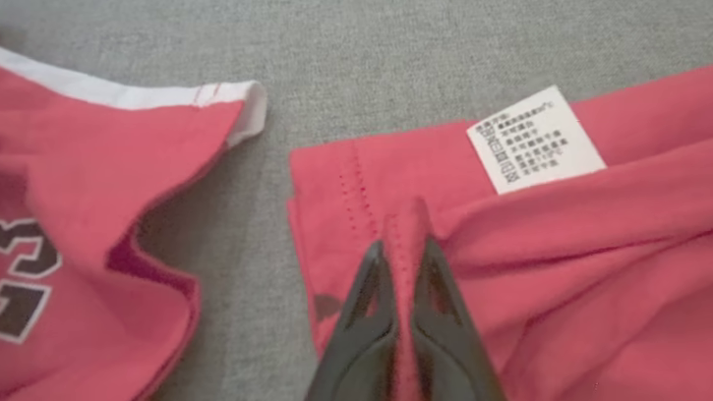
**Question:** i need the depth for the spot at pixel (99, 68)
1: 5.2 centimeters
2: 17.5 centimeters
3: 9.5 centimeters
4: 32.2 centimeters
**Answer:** 2

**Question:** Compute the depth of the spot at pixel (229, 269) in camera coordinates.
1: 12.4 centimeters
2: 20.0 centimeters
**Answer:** 1

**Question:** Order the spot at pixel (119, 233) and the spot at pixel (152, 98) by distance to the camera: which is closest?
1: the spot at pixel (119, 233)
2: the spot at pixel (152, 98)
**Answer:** 1

